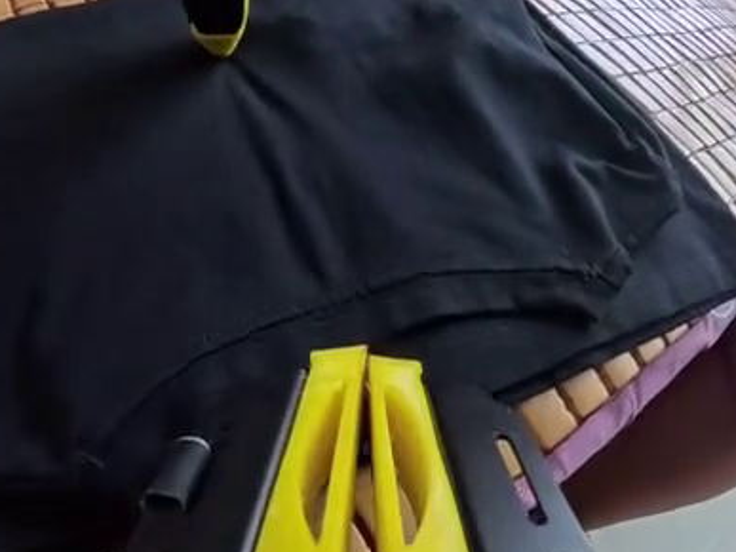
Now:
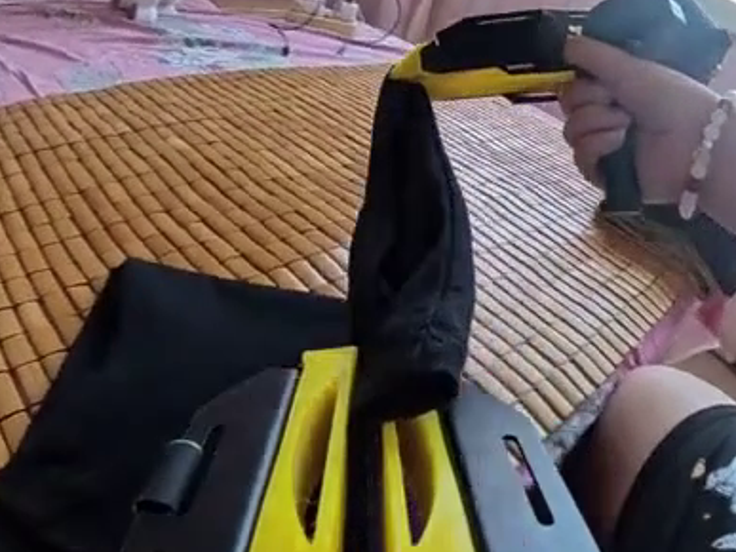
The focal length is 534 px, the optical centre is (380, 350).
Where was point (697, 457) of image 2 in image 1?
out of view
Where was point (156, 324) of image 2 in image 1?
[180, 48]
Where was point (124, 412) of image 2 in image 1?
[108, 158]
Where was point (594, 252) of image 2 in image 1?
out of view
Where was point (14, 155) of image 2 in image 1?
out of view
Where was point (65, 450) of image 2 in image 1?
[7, 214]
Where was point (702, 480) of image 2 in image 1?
out of view
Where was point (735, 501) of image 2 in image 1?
out of view
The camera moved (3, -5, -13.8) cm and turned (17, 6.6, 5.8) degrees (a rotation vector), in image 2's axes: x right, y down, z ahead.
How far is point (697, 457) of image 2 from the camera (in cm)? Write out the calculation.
Match in image 1: out of view, so can't triangulate
Depth by eye ≈ 35.7 cm
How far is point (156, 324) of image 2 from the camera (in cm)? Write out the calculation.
Match in image 1: (180, 48)
Lens distortion: too large to triangulate
Depth by eye ≈ 40.4 cm
